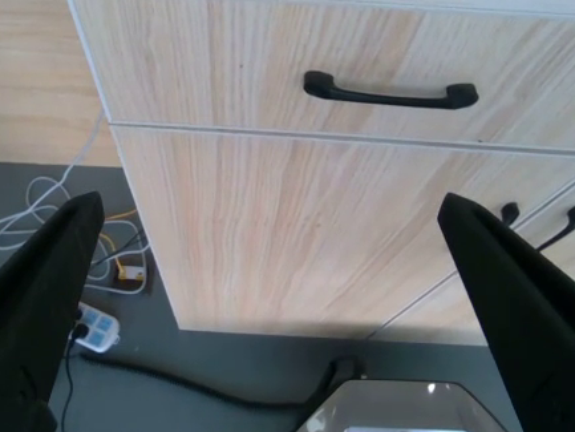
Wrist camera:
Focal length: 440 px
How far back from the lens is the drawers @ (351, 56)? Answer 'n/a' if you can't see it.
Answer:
30.6 cm.
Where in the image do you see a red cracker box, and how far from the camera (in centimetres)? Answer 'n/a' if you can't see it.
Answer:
n/a
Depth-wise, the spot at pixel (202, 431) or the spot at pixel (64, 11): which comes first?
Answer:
The spot at pixel (64, 11).
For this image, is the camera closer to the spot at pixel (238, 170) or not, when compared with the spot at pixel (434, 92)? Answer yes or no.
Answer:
No.
